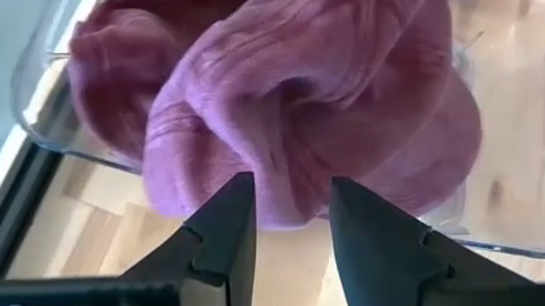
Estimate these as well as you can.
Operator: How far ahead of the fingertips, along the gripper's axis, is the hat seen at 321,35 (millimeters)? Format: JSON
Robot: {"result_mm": 48}
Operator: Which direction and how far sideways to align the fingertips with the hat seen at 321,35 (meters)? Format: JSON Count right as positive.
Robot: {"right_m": 0.011}
